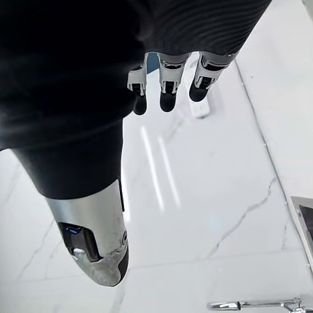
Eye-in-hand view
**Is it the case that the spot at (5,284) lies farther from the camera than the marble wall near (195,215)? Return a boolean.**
True

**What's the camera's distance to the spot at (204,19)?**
About 3.0 inches

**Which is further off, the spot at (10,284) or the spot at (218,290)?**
The spot at (10,284)

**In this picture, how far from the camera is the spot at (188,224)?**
About 31.9 inches

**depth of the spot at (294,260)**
About 26.5 inches

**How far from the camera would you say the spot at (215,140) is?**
About 32.5 inches

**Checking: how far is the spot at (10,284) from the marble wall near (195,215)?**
About 49.0 inches

